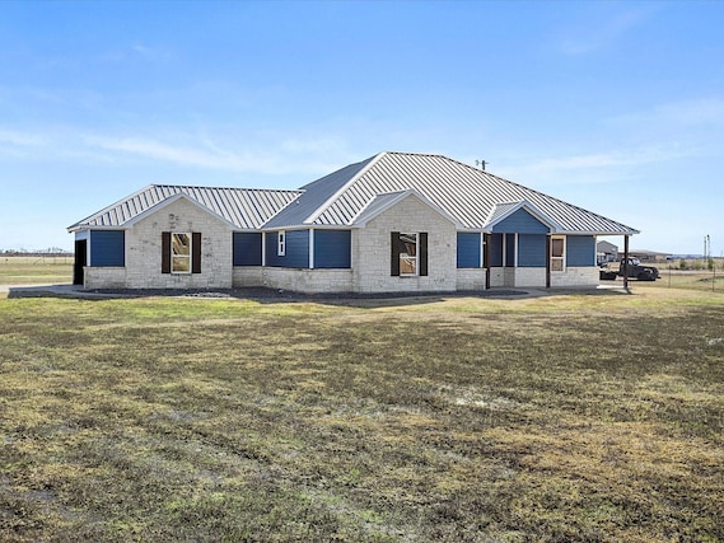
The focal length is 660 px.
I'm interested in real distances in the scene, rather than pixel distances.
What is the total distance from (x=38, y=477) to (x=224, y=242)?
2485 centimetres

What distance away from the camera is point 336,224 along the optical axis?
2666cm

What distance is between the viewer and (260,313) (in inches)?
754

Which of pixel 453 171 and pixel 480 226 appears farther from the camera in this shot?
pixel 453 171

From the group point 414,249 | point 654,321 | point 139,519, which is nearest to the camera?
point 139,519

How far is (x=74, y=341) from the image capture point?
1321cm

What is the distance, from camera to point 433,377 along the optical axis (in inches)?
384

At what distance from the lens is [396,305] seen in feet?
73.1

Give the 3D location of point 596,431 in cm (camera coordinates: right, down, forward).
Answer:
(240, 164, 678)

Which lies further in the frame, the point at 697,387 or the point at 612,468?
the point at 697,387

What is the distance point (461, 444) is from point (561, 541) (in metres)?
2.10

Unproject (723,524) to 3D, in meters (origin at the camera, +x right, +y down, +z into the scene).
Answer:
(2.47, 1.73, 4.54)

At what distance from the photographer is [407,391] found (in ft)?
28.7

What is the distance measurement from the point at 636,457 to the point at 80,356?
9.07 meters

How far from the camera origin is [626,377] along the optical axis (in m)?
9.77

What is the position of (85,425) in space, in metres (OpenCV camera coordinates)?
(-2.91, 1.62, 6.90)

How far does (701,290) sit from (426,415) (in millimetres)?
30252

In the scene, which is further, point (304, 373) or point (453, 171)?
point (453, 171)

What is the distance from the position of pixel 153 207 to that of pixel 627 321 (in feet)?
63.2

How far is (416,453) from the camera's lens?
605 cm

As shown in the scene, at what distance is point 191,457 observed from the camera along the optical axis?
19.3 ft

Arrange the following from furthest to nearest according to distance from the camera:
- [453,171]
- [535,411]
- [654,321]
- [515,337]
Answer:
[453,171]
[654,321]
[515,337]
[535,411]

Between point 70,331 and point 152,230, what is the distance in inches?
545
